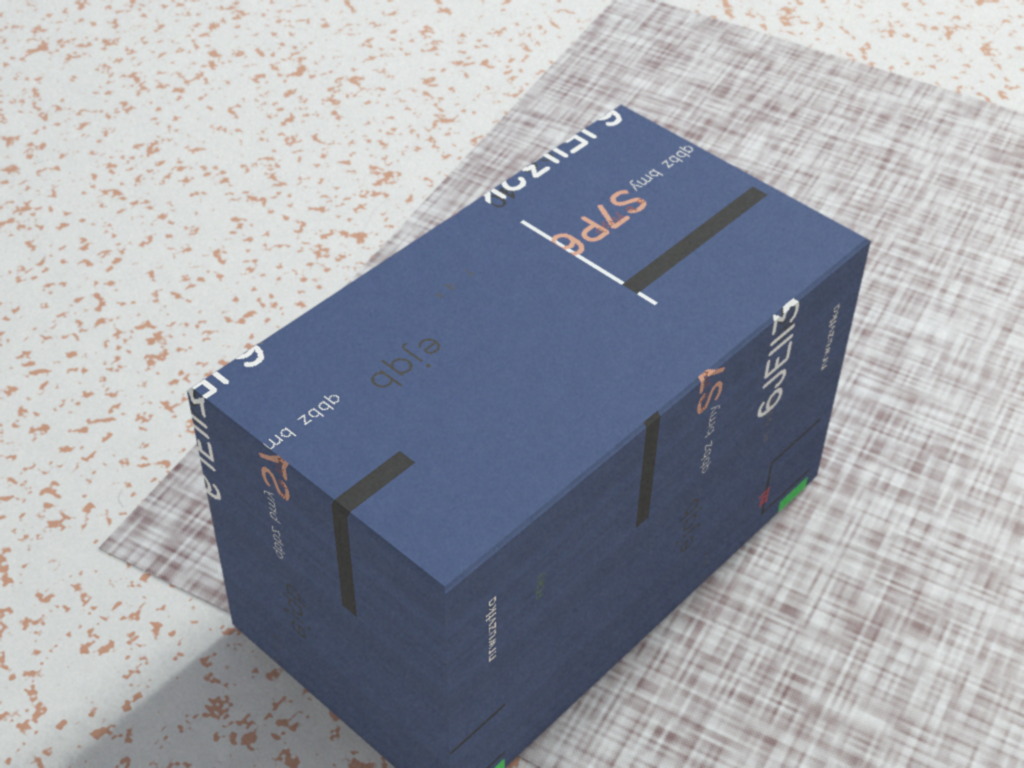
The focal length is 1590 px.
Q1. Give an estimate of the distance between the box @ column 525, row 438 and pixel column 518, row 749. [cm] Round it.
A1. Taking depth into account, the box @ column 525, row 438 and pixel column 518, row 749 are 7 cm apart.

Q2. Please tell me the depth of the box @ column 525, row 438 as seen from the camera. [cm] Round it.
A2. The distance between the lens and the box @ column 525, row 438 is 28 cm.

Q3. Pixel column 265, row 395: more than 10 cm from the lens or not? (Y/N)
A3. Y.

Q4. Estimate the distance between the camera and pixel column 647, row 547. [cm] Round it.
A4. From the lens, pixel column 647, row 547 is about 31 cm away.

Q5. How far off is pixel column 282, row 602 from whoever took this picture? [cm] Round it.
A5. By my estimate, pixel column 282, row 602 is 31 cm from the camera.

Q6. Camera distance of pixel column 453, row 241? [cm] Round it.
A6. In this image, the depth of pixel column 453, row 241 is roughly 32 cm.

